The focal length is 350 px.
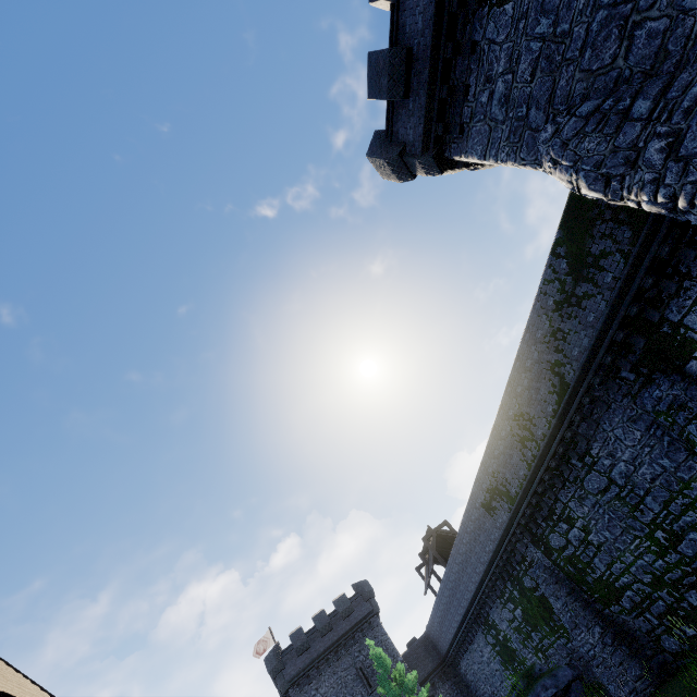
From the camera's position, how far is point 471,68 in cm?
1038

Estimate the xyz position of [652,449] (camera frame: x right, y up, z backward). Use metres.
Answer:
(10.98, -3.63, -12.57)

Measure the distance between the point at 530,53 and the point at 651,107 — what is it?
140 inches

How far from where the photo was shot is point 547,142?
9.18 m

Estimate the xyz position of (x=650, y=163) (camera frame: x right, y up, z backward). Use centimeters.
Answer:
(630, 385, -727)

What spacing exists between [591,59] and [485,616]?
32540mm

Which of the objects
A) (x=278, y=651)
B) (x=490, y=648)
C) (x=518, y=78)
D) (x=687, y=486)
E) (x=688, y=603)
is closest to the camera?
(x=518, y=78)

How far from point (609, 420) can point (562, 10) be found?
13.1 meters

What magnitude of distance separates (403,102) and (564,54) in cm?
528

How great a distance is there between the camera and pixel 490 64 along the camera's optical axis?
9.88 metres

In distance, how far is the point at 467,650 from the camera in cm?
3034

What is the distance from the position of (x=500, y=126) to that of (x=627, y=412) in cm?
1093

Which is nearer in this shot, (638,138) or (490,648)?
(638,138)

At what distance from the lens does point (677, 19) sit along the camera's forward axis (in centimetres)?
676

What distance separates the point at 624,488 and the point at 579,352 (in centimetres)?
598

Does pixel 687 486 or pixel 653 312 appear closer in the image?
pixel 653 312

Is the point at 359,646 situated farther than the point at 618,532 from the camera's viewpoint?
Yes

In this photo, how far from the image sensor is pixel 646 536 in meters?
13.8

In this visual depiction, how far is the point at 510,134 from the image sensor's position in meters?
10.1

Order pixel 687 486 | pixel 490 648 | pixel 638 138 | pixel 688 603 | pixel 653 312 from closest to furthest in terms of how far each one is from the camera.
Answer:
pixel 638 138, pixel 653 312, pixel 687 486, pixel 688 603, pixel 490 648

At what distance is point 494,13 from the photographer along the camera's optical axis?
9359 millimetres

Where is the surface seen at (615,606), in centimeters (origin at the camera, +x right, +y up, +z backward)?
(1236, -1191, -1611)

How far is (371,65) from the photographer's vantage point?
1220 centimetres
